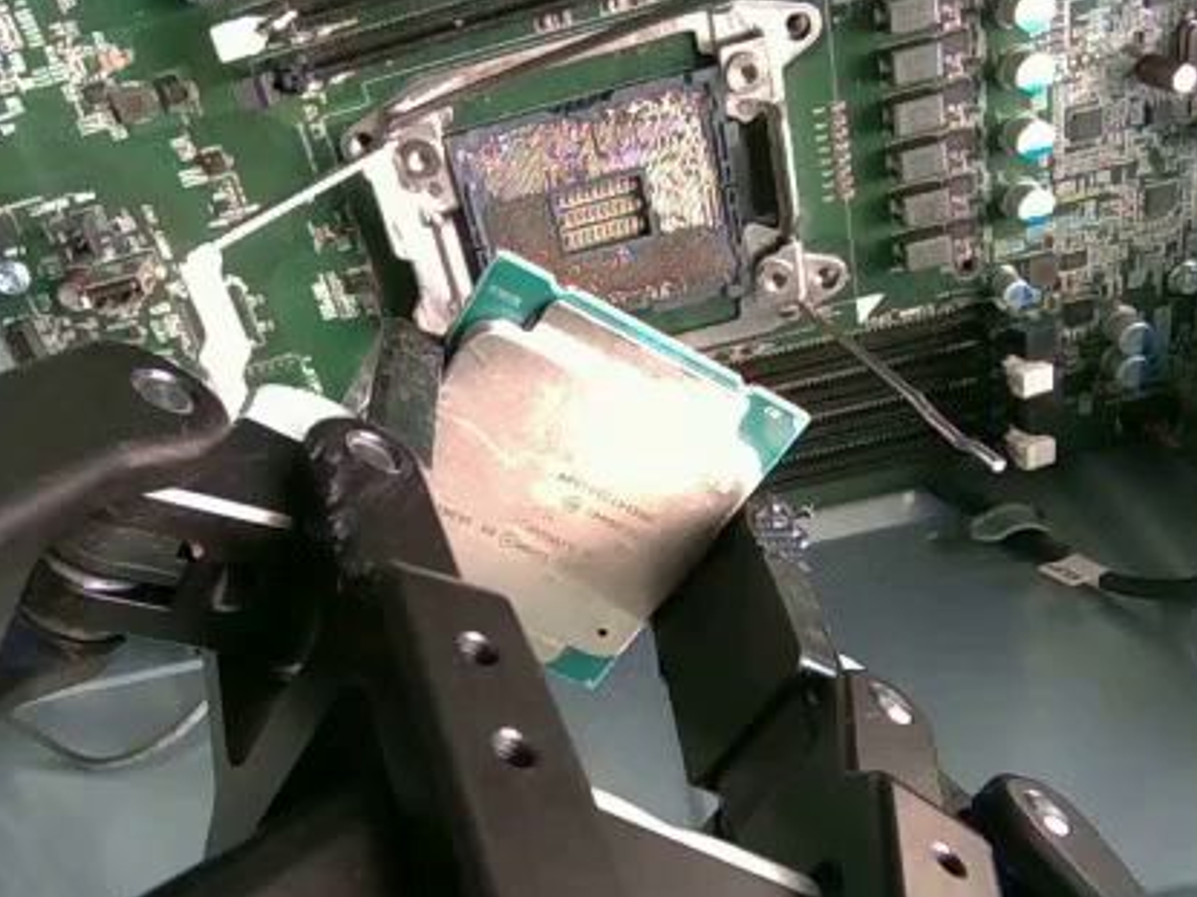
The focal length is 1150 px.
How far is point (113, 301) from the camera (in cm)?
25.7
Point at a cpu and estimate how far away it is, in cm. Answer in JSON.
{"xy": [586, 465], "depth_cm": 14.3}
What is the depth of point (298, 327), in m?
0.270
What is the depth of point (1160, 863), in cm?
19.7
